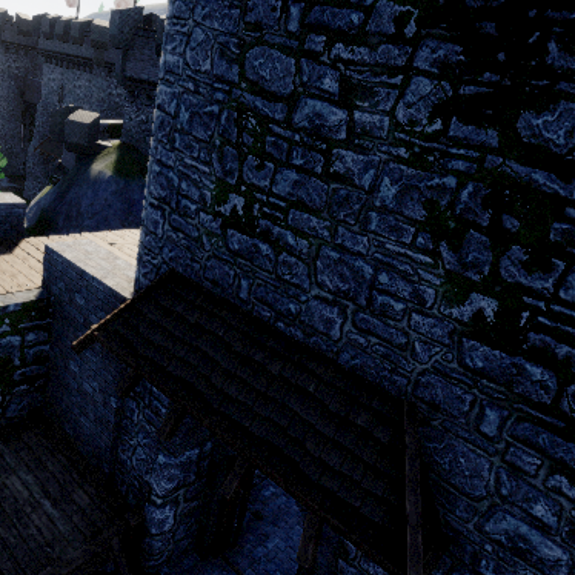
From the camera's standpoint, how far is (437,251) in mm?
5120

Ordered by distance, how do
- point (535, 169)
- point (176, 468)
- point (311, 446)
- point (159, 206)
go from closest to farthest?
point (535, 169) → point (311, 446) → point (159, 206) → point (176, 468)

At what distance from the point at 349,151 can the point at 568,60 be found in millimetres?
2280

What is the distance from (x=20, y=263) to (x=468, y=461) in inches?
409

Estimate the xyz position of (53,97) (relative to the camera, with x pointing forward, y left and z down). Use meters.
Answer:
(45.21, 22.17, -18.12)

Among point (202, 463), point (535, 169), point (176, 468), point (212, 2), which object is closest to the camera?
point (535, 169)

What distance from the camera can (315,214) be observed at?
5.99 m

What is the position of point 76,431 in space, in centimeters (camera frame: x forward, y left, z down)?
(1052, 438, 292)

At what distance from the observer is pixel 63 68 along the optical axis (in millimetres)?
43336

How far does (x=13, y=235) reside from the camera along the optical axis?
12.6 metres

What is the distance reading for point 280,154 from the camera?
6169 mm

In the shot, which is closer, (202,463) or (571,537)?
(571,537)

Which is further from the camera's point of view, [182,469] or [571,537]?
[182,469]

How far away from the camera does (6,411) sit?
1056cm

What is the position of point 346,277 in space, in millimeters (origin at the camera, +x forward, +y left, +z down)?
(5875, -709, -145)

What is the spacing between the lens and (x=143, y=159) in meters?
25.5

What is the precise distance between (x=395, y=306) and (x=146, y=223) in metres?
4.62

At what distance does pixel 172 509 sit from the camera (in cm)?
902

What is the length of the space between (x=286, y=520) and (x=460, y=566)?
6.06 m

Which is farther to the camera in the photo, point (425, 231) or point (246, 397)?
point (246, 397)

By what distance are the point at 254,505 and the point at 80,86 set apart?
42.1 metres

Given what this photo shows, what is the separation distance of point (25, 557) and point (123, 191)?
61.1 ft

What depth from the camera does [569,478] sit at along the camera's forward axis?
15.5ft
